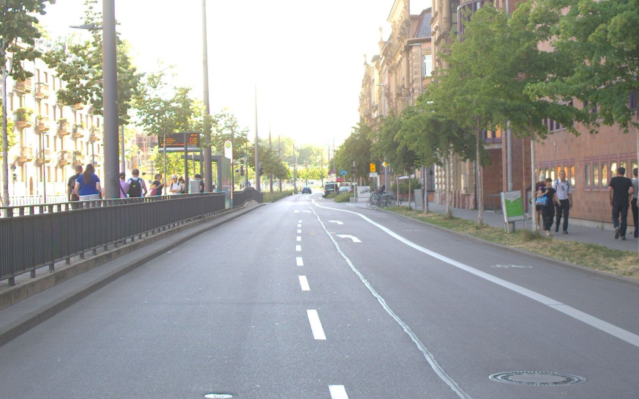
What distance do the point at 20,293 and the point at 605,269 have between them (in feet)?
38.3

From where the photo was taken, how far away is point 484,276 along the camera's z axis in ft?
72.9

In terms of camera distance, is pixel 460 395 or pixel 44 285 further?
pixel 44 285

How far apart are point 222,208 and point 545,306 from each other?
36.9 meters

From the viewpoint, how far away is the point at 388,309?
16.3m

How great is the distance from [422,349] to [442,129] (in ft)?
132

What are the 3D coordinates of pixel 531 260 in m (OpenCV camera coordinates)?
(4.42, 1.27, 27.21)

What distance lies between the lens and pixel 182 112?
141 ft

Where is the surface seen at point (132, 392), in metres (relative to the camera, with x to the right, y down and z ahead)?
(-1.42, 1.45, 9.83)

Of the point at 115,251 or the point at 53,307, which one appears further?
the point at 115,251

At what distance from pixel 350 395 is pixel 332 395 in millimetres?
141

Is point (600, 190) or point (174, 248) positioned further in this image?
point (600, 190)

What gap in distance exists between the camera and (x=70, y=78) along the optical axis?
30616 millimetres

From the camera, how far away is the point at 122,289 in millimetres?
19165

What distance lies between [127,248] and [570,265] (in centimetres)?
867

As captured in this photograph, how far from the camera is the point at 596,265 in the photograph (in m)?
24.0

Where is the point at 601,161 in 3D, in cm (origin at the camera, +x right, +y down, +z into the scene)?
(852, -116, 3947)

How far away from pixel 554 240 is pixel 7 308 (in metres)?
20.6

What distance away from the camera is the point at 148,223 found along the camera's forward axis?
29256 millimetres

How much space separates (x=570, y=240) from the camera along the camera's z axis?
3199 cm

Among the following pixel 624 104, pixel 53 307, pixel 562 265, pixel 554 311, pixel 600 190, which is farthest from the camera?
pixel 600 190

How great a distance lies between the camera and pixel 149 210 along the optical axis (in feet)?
96.3

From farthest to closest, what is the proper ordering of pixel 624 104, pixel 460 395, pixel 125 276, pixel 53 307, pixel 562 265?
pixel 562 265 → pixel 624 104 → pixel 125 276 → pixel 53 307 → pixel 460 395
